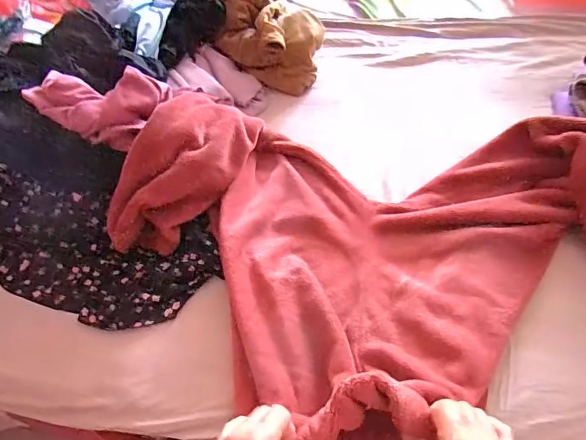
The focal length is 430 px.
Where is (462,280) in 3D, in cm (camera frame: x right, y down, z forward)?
(20.5, 7.4, 51.4)

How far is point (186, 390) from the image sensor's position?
50.2 centimetres

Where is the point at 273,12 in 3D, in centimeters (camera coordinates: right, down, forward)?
(-3.7, -38.8, 84.6)

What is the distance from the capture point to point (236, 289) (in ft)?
1.734

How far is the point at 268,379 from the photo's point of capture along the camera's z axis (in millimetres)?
462

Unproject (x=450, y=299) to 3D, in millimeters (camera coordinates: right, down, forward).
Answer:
(185, 94, 496)

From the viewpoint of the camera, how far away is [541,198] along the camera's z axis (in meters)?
0.571

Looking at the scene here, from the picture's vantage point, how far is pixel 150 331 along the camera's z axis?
546 millimetres

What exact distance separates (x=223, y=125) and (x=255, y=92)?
9.27 inches

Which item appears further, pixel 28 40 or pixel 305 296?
pixel 28 40

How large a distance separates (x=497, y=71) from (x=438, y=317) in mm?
572

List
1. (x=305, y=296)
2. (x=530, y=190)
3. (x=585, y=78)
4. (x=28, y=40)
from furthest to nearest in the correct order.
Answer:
(x=28, y=40) > (x=585, y=78) > (x=530, y=190) > (x=305, y=296)

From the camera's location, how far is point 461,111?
78.7cm

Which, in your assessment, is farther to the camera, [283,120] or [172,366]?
[283,120]

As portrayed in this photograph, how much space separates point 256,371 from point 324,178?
0.317m

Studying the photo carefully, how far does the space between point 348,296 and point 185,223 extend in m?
0.253

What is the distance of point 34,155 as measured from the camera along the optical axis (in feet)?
2.083

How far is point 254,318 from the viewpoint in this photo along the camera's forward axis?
0.507 metres

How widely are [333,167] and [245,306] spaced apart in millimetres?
275

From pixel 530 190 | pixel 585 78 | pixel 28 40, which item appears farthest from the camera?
pixel 28 40

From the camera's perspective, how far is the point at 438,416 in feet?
1.160

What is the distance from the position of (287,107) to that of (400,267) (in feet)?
1.342
